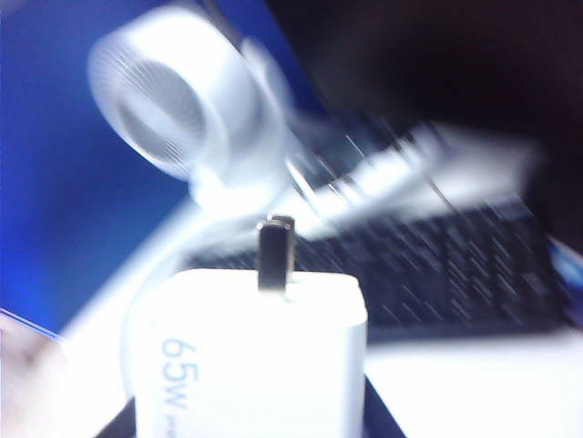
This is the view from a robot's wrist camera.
how far away is point (106, 121) from the camera in this shot
In millimetres, please. Number only.

626

how far away is point (276, 320) from the camera in this shot
In millimetres, please. Number only.

77

how far away is point (485, 411) from the camera in this shot
In millimetres, please. Number only.

333

how far away is point (502, 62) from the camera in this shot
In millimetres, please. Number only.

263

how far away is point (108, 140) from the camera in this shot
In millimetres, please. Number only.

637

how far away is point (40, 119) from the camera in this shot
In millimetres, please. Number only.

575

Distance of point (162, 114) from the lens, in millimetres? Number only.

549

